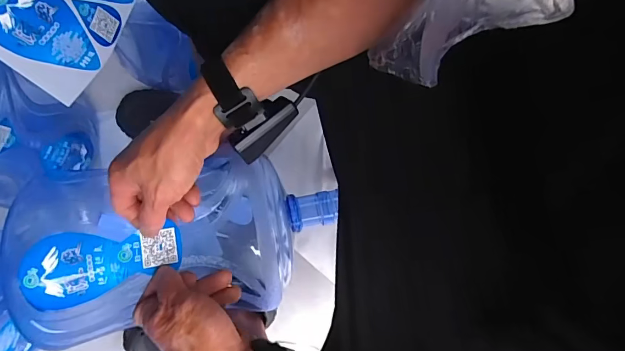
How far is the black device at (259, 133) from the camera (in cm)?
37.1
